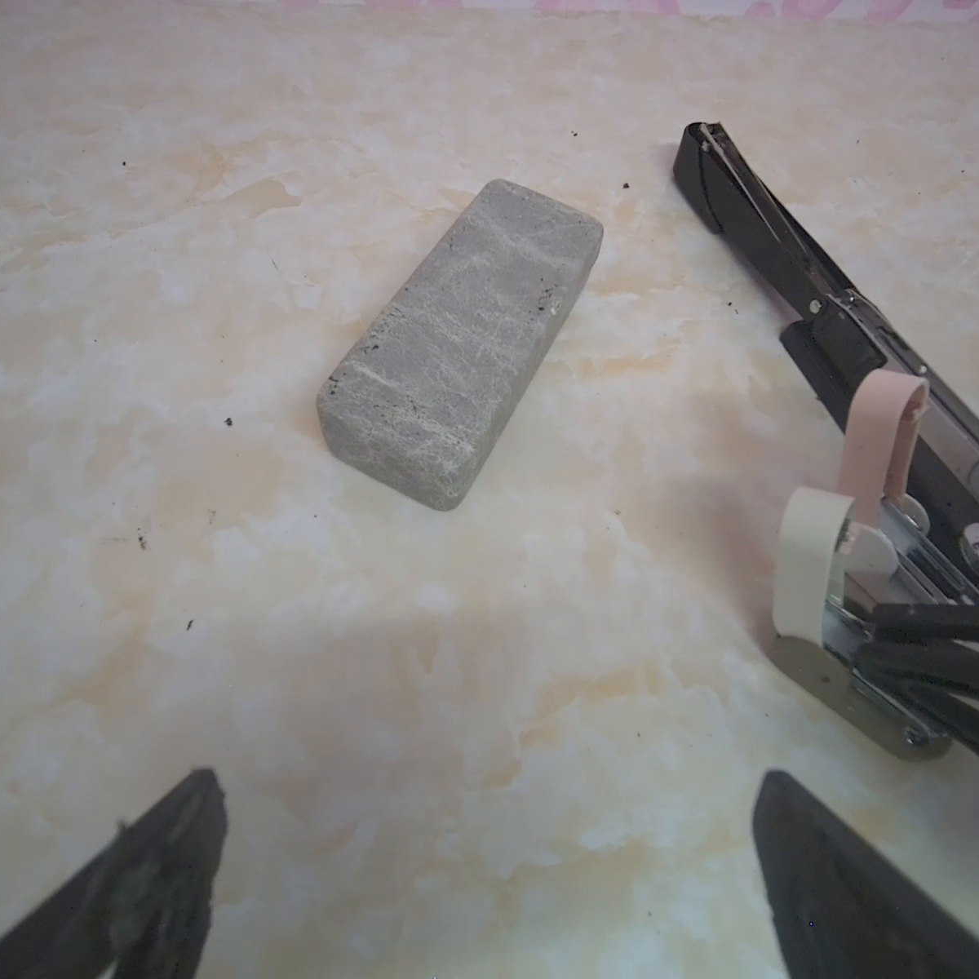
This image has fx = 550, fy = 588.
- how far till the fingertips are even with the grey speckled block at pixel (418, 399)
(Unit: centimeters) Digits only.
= 14.5
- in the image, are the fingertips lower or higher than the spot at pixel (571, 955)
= higher
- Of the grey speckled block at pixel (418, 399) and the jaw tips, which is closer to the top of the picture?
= the grey speckled block at pixel (418, 399)
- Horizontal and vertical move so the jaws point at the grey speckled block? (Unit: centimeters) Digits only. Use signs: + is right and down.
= [-2.2, -2.1]
